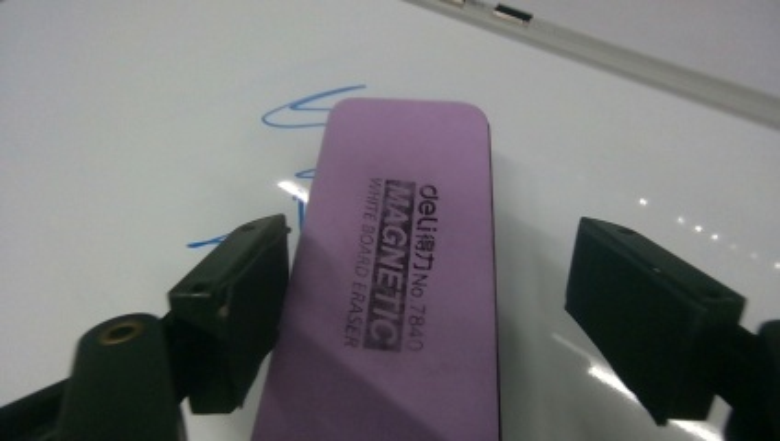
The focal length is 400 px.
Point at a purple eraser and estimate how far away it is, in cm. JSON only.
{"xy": [383, 372], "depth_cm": 7.8}
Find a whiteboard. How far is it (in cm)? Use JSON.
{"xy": [170, 96], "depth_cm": 17.3}
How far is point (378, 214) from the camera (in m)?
0.108
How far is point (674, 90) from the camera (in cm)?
16.5
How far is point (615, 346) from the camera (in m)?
0.081
